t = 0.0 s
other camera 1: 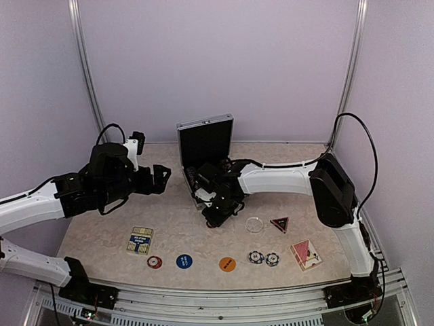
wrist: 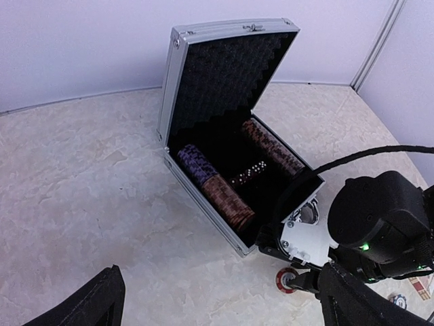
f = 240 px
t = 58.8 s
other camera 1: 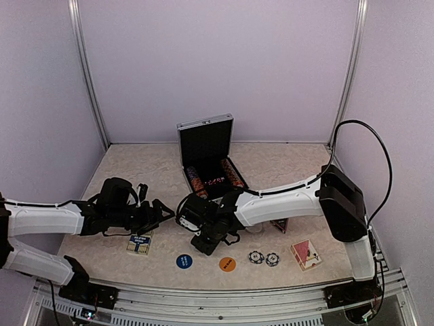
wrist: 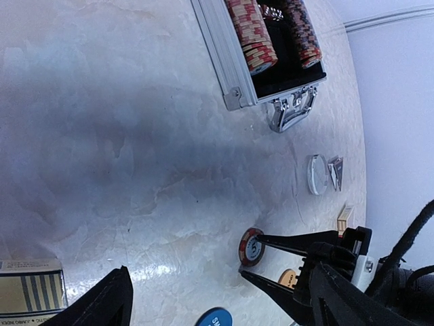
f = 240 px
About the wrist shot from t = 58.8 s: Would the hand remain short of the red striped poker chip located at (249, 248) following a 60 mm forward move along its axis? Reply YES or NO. YES.
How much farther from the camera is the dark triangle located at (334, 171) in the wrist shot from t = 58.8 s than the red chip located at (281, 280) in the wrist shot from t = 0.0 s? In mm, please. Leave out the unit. 87
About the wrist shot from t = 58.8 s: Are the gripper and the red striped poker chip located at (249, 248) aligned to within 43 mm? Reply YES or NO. NO.
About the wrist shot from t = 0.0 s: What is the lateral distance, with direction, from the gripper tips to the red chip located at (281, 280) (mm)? right 92
